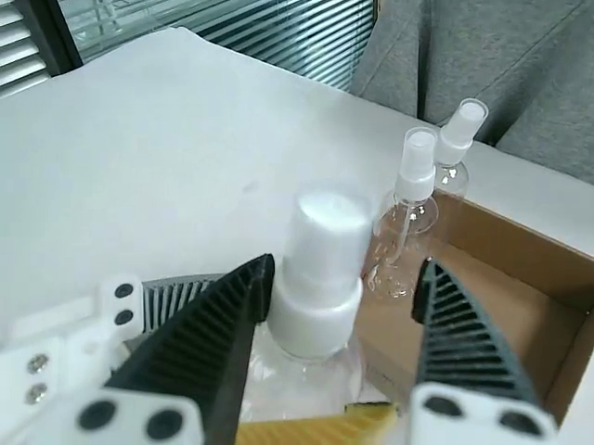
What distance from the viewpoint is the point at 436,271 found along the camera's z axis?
122 millimetres

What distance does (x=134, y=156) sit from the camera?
20.50 inches

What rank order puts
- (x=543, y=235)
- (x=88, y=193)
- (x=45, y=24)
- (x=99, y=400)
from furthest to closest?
(x=45, y=24), (x=88, y=193), (x=543, y=235), (x=99, y=400)

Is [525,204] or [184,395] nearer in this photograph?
[184,395]

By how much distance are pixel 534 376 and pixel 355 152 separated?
31.3cm

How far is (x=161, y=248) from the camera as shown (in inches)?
15.89

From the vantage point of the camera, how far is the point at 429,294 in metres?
0.11

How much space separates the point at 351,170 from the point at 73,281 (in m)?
0.31

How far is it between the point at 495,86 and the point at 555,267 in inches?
7.70

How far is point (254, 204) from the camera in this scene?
449mm

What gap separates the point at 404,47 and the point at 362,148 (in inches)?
4.86

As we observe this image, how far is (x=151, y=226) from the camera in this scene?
426 mm

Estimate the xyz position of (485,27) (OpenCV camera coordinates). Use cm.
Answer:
(16.5, -17.9, 38.3)

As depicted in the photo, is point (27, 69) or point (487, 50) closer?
point (487, 50)

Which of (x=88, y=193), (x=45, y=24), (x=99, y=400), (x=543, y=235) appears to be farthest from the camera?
(x=45, y=24)

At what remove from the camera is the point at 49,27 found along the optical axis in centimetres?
64.7

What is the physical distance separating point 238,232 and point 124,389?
0.34m

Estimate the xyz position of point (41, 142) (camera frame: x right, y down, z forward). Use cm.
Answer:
(-34.5, -10.5, 54.7)

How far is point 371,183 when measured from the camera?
47.2cm

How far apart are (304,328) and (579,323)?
0.964 feet

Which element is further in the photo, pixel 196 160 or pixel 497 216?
pixel 196 160

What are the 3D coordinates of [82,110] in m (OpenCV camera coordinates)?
(-0.323, -0.162, 0.608)

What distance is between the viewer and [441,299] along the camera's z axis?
108 mm
